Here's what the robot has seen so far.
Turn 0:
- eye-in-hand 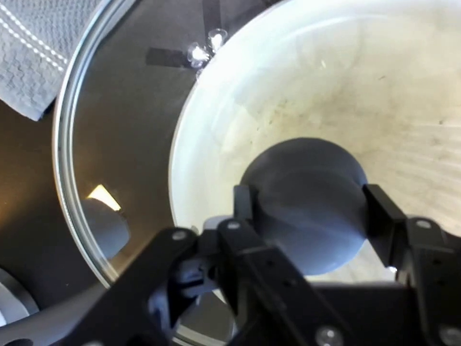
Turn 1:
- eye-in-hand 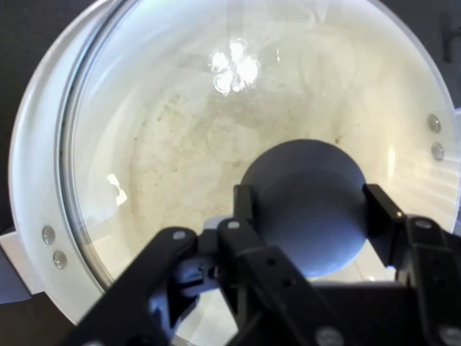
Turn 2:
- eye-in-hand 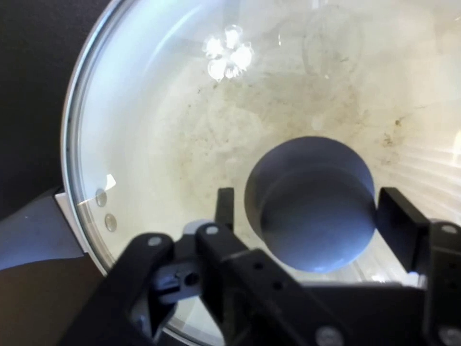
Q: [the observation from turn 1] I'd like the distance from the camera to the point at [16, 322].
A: 30.6 centimetres
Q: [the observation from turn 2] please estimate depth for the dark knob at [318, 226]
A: 15.4 centimetres
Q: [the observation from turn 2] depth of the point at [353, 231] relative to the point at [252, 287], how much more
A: 6.7 centimetres
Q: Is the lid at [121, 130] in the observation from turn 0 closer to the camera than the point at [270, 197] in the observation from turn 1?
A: no
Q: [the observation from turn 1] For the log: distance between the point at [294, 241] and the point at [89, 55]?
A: 13.6 centimetres
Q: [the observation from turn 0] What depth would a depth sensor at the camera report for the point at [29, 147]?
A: 31.9 centimetres
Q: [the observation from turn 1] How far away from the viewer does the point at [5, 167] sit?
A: 27.1 centimetres
